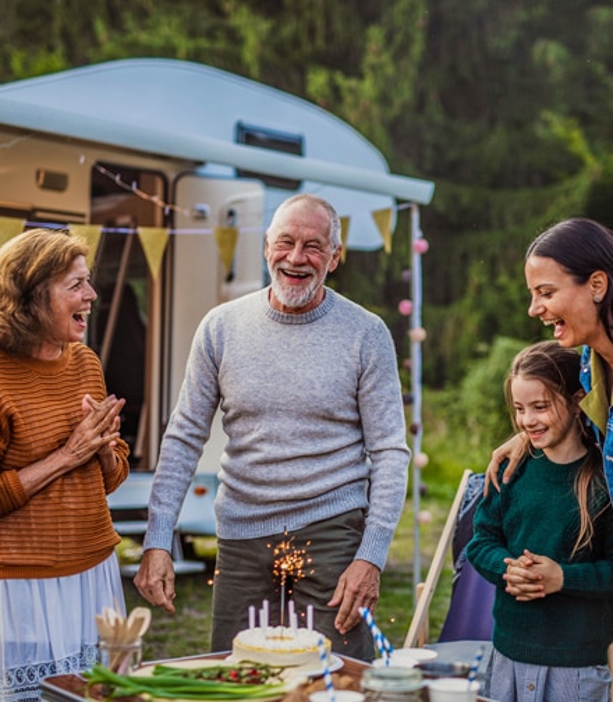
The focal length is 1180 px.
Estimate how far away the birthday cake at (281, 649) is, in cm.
240.8
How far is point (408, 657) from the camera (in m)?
2.322
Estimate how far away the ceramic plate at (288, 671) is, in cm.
236.8
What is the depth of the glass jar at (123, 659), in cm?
219.5
